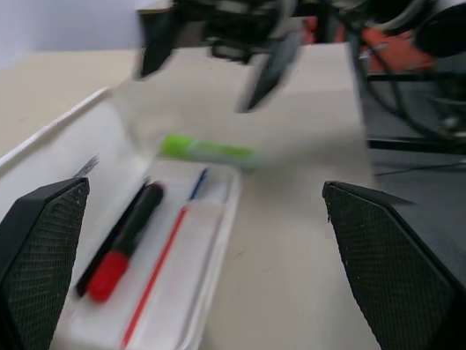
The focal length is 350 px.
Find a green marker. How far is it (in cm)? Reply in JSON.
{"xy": [175, 146], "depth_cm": 33.5}
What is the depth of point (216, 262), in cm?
21.8
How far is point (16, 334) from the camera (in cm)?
6.1
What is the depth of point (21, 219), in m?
0.069
